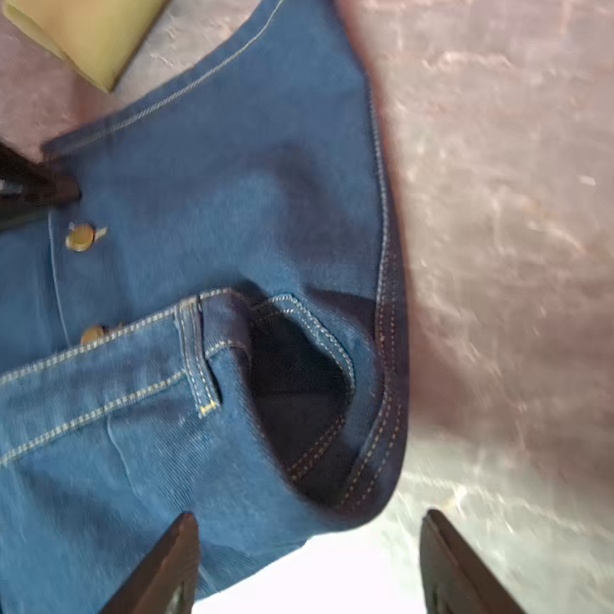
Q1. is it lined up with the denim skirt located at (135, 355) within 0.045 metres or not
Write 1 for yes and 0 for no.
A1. 0

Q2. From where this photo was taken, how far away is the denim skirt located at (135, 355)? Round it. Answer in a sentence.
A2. The distance from the camera to the denim skirt located at (135, 355) is 0.19 metres.

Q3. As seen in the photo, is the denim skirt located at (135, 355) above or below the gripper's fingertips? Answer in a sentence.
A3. The denim skirt located at (135, 355) appears above the gripper's fingertips in the photo.

